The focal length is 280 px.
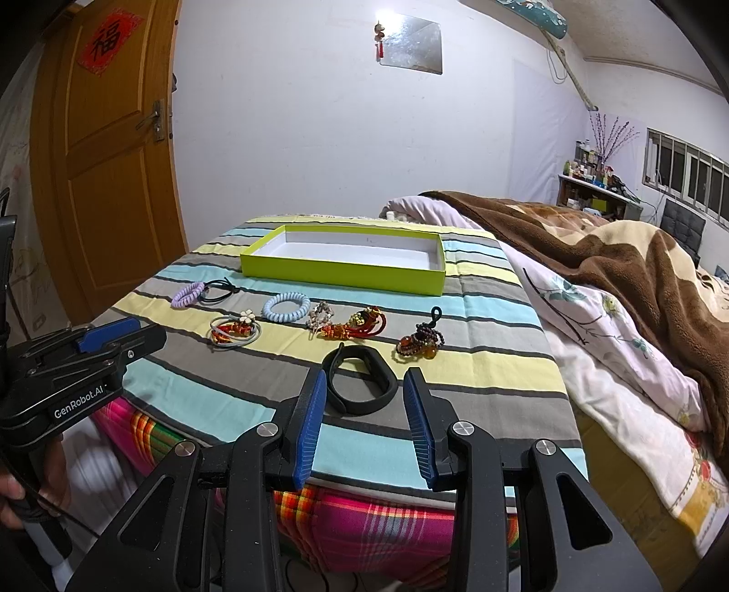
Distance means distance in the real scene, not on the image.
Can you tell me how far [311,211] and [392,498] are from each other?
148.3 centimetres

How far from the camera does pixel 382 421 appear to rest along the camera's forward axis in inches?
7.38

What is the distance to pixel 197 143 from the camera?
42.09 inches

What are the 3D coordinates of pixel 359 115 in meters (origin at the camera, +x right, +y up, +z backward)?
(-0.018, 1.001, -1.233)

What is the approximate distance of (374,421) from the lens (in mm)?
188

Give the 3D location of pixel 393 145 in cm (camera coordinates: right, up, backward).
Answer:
(17.3, 88.8, -137.1)

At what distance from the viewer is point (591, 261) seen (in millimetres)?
514

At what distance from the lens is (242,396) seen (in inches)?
7.88

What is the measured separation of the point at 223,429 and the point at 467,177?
6.112 ft

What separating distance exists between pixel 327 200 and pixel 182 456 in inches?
59.76

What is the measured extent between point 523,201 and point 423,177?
93.7 centimetres

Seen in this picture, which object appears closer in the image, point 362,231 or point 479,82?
point 362,231

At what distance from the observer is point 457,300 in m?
0.329

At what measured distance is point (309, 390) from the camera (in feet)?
0.333

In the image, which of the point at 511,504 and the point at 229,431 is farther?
the point at 229,431

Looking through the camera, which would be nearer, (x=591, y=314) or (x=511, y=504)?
(x=511, y=504)

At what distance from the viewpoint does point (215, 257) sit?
0.440m

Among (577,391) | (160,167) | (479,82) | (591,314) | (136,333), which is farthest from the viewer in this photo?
(479,82)

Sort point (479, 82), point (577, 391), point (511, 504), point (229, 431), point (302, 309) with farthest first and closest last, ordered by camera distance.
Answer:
1. point (479, 82)
2. point (577, 391)
3. point (302, 309)
4. point (229, 431)
5. point (511, 504)

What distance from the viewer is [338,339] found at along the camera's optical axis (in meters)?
0.268

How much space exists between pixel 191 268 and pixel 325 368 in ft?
1.107

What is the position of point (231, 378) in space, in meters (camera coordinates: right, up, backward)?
(-0.112, -0.062, -0.216)

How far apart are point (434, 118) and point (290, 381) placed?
1672 millimetres
